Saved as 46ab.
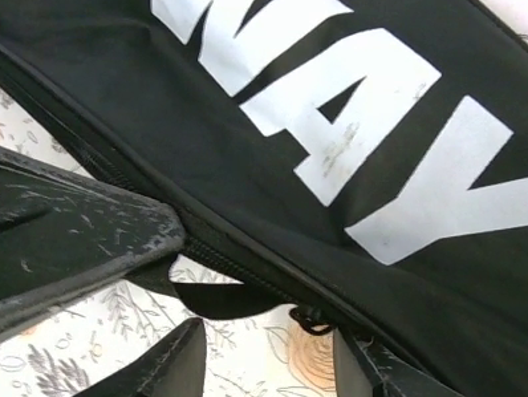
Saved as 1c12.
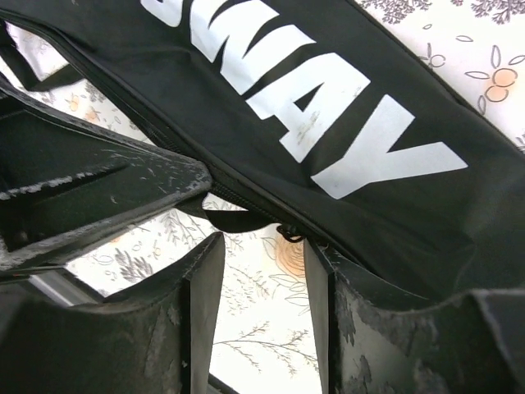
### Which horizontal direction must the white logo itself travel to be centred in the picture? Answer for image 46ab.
Left

